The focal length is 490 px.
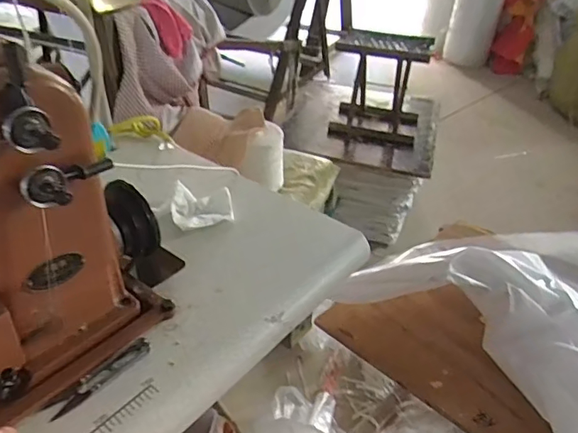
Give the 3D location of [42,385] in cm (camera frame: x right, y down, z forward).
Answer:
(-22.3, 15.3, 44.2)

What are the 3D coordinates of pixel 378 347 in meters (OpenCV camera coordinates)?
(0.141, 0.207, 0.770)

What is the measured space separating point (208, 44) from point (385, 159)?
2.626 feet

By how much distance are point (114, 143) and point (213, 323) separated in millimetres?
449

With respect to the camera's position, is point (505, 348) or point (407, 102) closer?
point (505, 348)

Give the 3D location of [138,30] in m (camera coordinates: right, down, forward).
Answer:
(-0.347, -0.431, 1.125)

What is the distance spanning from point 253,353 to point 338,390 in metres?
0.851

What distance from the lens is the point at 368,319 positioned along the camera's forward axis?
826 millimetres

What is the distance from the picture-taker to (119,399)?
432mm

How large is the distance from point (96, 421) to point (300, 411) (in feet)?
2.210

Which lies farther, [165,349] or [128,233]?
[128,233]

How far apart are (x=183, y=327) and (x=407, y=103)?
7.393 feet

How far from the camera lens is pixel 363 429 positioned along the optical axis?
3.831 feet

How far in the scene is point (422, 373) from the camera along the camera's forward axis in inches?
28.89

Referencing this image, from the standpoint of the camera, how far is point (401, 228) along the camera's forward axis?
6.131 ft

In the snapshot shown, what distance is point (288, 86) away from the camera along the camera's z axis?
2.499m

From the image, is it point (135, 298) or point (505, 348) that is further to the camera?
point (505, 348)

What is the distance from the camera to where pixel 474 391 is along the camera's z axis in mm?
710

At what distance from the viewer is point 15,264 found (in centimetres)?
40.1

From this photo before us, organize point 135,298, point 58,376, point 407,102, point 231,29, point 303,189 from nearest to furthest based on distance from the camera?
point 58,376 < point 135,298 < point 303,189 < point 407,102 < point 231,29

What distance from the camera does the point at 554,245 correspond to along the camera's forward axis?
1.030 metres

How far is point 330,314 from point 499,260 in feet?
0.934

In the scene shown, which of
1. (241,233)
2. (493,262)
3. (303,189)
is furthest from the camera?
(303,189)
